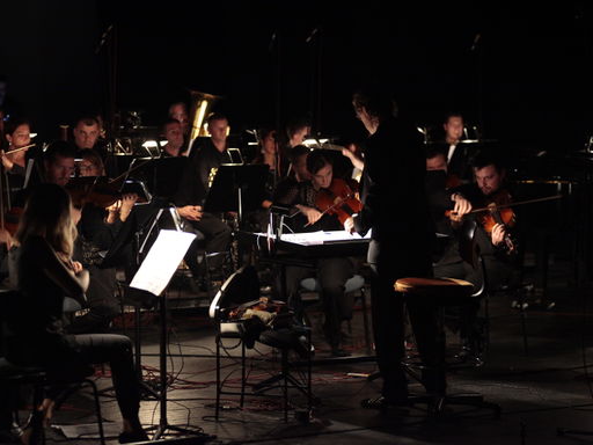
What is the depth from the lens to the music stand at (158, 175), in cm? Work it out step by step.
Edges: (129, 177), (183, 177)
Actual size across the view ~ 34.7 cm
Size in the image = 183 - 129 = 54 px
Focal length ~ 2300 px
Distance from the camera = focal length * actual size / size in the image = 2300 * 34.7 / 54 = 1478.0 cm
